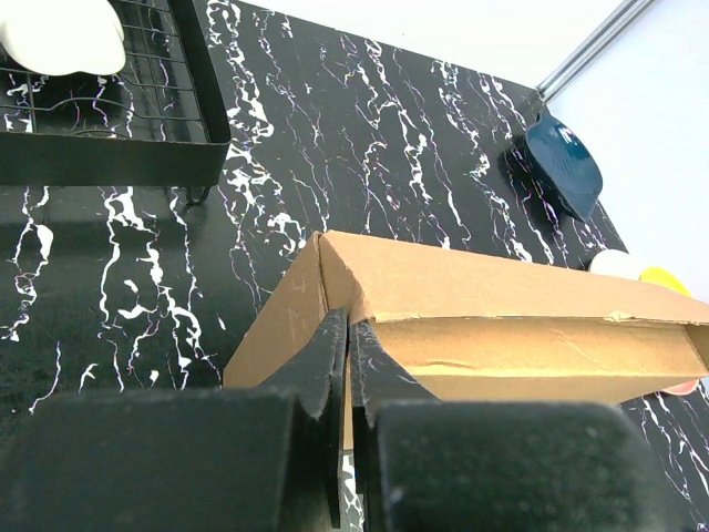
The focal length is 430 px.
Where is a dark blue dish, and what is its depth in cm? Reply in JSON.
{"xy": [569, 172], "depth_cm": 67.4}
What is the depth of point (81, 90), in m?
0.36
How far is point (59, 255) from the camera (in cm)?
29.6
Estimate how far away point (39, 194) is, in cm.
30.8
